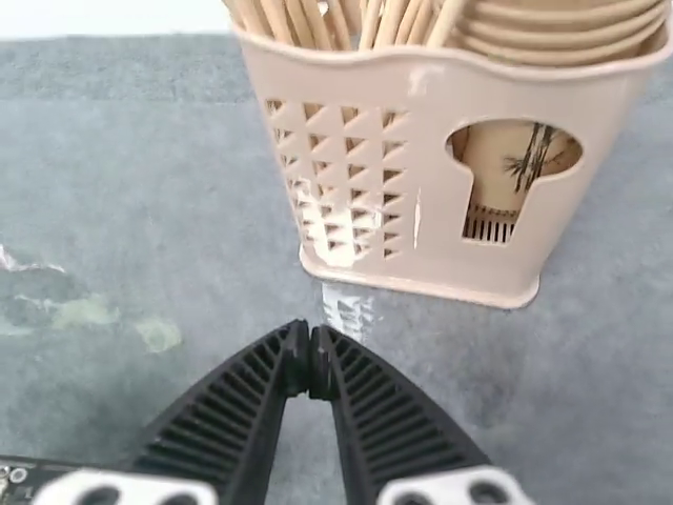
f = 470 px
Distance from the beige basket at pixel (421, 158) to the surface at (419, 293), in cm? Roughly is fine. Answer in JSON. Answer: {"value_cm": 11}
Distance from the surface at (514, 355) to the surface at (443, 135), in cm? Roughly is fine. Answer in JSON. Answer: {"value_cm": 14}
Distance from the surface at (466, 452) to the surface at (644, 435), in cm? Roughly is fine. Answer in JSON. Answer: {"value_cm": 19}
Distance from the surface at (209, 312) to the surface at (228, 484), in cm? Roughly is fine. Answer in JSON. Answer: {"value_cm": 21}
